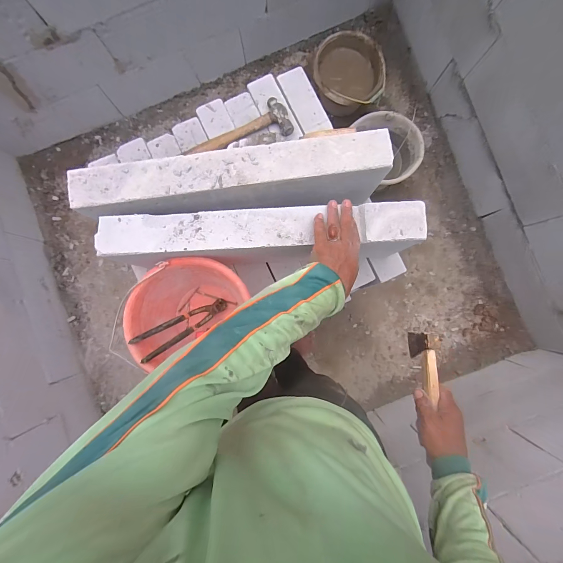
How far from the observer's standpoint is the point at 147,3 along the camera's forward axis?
0.936 meters

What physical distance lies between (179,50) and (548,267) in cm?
157.1

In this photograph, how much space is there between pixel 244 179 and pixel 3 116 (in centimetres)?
115.2

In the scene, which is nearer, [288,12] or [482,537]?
[482,537]

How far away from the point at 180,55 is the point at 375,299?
4.119 ft

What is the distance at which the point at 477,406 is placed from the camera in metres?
1.024

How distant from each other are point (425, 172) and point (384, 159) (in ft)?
2.941

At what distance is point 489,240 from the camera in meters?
1.240

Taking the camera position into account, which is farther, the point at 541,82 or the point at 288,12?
the point at 288,12

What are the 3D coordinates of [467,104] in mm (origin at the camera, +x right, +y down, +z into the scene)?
(701, -669, 1120)

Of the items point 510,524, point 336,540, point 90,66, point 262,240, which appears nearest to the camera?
point 336,540

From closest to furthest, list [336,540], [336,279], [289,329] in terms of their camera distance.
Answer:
[336,540] → [289,329] → [336,279]

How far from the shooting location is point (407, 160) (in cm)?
118.4

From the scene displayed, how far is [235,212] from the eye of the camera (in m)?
0.535

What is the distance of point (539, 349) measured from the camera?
119.4cm

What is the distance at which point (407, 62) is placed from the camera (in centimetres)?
128.6

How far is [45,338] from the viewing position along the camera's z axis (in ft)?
3.583

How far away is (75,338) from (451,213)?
1.680 metres

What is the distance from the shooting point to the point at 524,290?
3.868ft

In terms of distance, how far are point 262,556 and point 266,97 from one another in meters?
0.860

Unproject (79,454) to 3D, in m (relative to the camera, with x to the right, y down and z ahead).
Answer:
(-0.141, 0.121, 0.208)

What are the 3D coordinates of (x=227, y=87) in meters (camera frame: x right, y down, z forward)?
(-0.239, -0.860, 1.316)

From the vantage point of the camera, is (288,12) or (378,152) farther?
(288,12)
